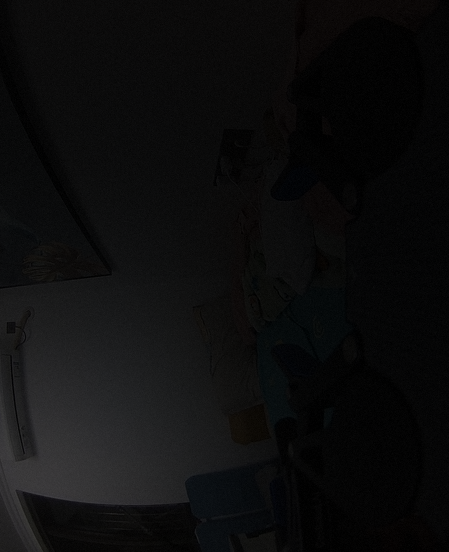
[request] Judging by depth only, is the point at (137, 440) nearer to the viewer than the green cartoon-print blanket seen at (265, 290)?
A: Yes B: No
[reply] B
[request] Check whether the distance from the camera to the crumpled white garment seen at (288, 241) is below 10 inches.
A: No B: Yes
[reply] A
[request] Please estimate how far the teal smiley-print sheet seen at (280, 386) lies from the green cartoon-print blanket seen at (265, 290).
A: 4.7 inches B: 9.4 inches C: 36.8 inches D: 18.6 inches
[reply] D
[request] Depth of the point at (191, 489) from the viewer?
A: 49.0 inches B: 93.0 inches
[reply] A
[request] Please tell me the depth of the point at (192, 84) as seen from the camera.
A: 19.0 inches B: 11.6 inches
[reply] A
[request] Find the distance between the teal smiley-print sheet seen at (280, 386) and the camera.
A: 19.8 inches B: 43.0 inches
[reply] B
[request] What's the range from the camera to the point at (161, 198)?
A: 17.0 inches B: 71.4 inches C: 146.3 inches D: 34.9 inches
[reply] D
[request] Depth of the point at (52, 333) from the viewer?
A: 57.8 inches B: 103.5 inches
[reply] A
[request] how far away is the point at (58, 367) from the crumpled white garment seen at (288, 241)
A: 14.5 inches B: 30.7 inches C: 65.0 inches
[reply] C
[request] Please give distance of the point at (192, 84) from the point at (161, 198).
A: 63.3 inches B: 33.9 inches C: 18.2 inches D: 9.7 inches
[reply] C
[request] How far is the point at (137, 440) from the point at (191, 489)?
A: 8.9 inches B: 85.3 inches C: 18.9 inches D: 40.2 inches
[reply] C
